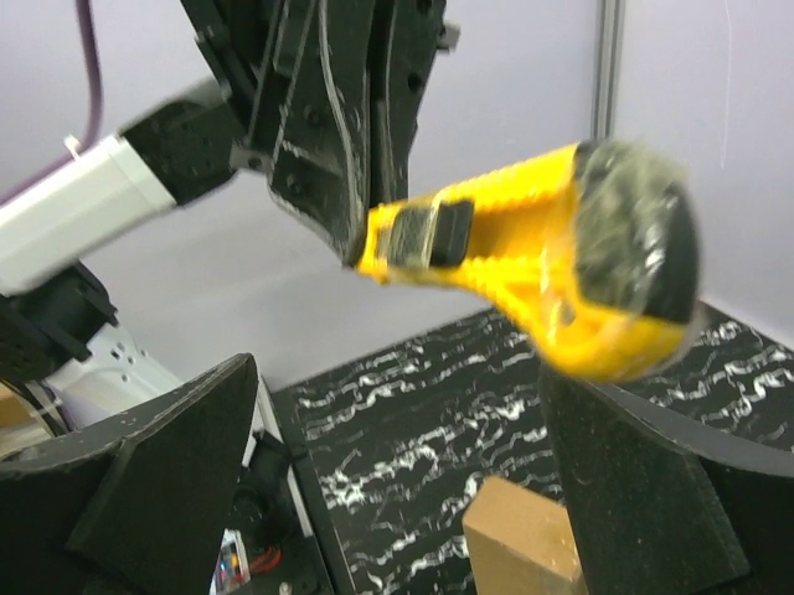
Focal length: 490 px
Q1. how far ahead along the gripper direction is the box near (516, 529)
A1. 2.5 centimeters

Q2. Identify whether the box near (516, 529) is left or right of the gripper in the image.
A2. right

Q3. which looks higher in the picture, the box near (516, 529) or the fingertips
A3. the fingertips

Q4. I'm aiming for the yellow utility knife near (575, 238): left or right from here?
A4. right

